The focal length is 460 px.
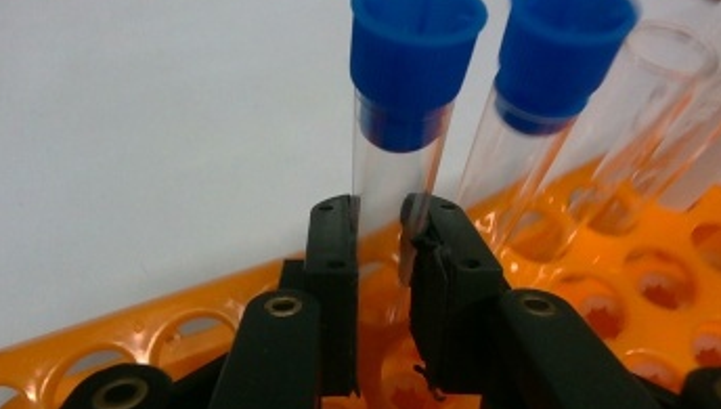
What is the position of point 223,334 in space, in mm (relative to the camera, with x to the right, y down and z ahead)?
(-32, 31, 105)

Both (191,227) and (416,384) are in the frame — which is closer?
(416,384)

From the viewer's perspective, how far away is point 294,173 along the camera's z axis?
0.630ft

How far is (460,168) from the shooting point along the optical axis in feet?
0.649

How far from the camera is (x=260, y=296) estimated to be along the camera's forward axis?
7.1 centimetres

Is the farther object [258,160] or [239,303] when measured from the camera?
[258,160]

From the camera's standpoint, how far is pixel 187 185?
18.5cm

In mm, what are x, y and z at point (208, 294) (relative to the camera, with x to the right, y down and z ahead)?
(-37, 22, 109)

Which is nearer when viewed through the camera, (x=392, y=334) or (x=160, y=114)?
(x=392, y=334)

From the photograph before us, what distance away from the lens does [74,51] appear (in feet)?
0.767

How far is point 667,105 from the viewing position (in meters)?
0.080

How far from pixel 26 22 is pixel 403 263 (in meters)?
0.276

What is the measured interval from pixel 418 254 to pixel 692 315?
0.073m

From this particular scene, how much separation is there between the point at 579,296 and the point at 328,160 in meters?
0.115

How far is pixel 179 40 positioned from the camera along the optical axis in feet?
0.795

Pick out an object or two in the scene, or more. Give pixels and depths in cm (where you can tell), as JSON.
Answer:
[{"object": "rack", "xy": [156, 324], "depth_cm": 10.3}, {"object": "clear blue-capped tube", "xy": [416, 40]}]

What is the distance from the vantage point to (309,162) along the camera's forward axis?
7.72 inches

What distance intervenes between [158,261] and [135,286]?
1.2 centimetres
